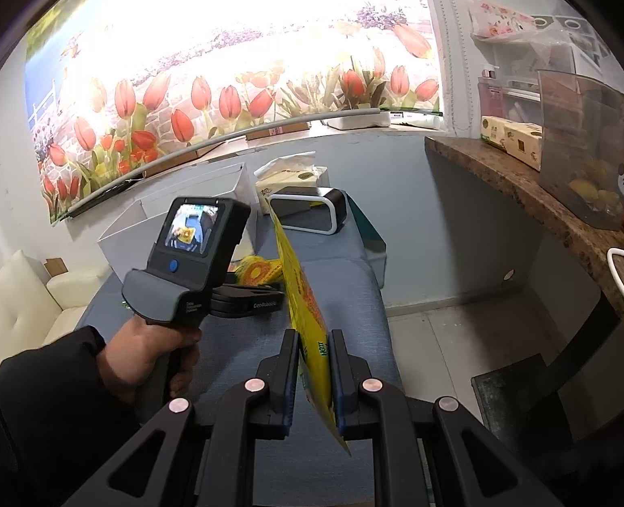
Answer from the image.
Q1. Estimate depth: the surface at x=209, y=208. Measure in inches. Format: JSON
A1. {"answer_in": 8.0}

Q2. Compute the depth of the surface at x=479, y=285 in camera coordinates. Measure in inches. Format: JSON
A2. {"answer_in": 36.1}

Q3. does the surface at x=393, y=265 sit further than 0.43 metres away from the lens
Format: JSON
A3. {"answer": true}

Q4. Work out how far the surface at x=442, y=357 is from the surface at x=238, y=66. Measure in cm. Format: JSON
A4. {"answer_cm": 113.5}

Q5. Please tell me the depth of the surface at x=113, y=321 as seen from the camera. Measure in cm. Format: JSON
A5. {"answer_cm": 32.3}

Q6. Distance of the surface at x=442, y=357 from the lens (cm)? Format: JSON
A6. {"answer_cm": 77.9}

